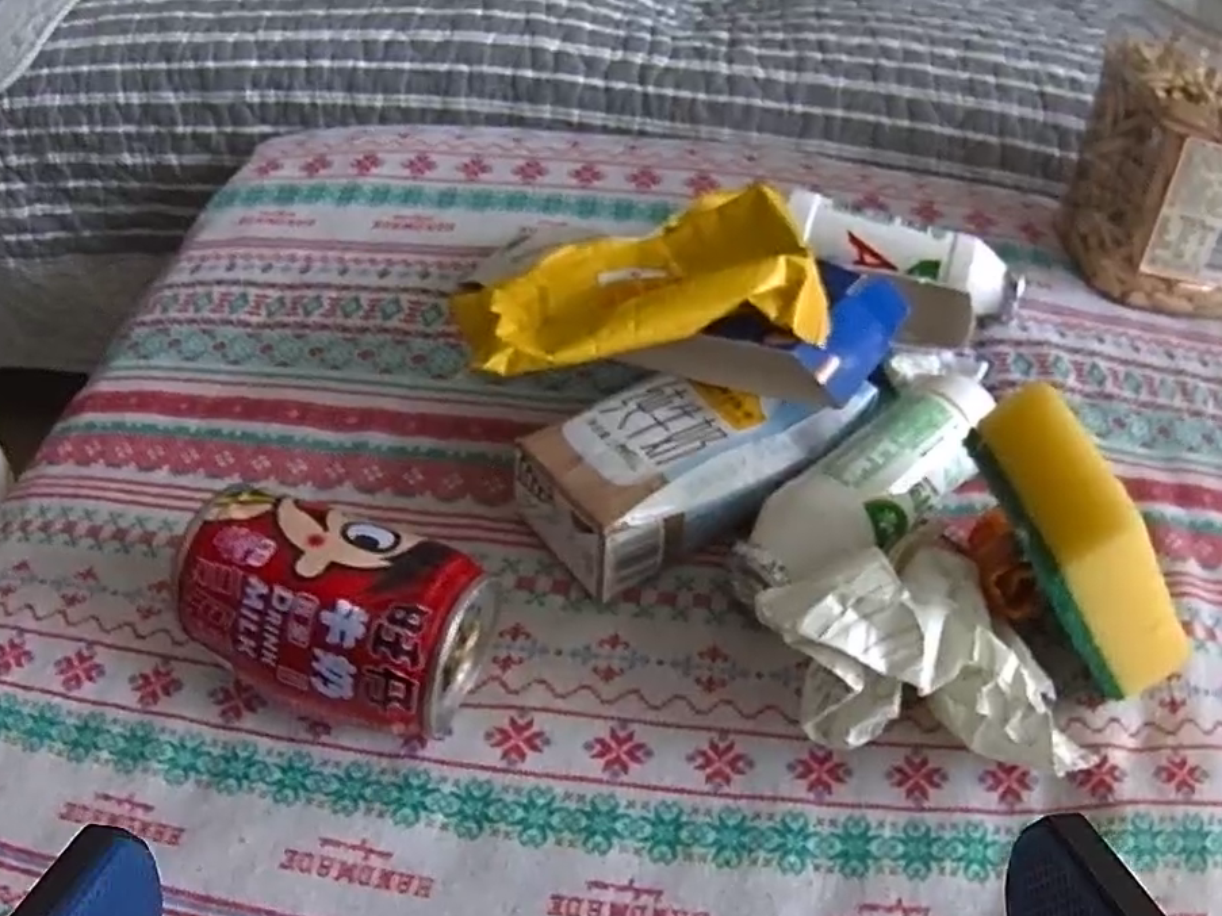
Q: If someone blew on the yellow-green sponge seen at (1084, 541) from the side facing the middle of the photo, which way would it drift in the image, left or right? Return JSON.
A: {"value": "right"}
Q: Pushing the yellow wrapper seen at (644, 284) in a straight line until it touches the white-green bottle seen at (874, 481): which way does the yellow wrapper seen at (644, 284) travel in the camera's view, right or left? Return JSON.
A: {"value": "right"}
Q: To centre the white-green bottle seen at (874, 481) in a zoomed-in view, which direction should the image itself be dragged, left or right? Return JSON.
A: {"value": "left"}
